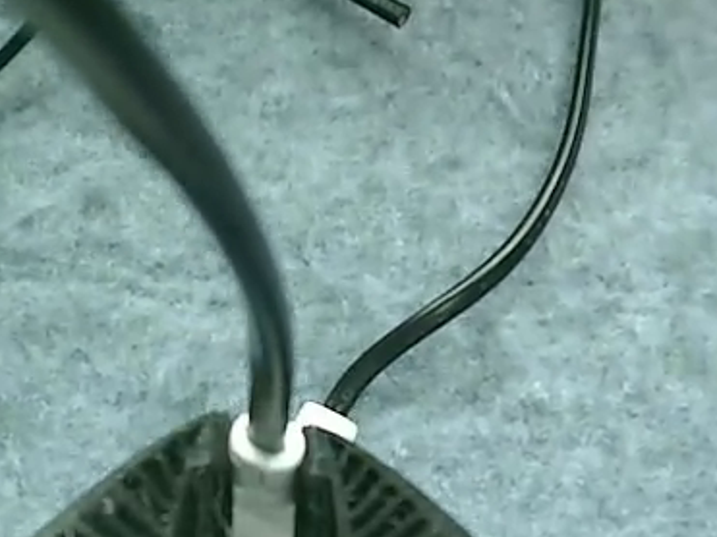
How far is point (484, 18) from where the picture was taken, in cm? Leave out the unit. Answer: 20.9
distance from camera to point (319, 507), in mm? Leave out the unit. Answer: 116
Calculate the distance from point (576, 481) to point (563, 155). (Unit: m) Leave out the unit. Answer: 0.070
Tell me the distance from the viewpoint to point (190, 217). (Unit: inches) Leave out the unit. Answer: 7.7
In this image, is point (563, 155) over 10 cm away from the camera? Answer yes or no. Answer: Yes
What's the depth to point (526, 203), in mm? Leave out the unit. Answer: 191
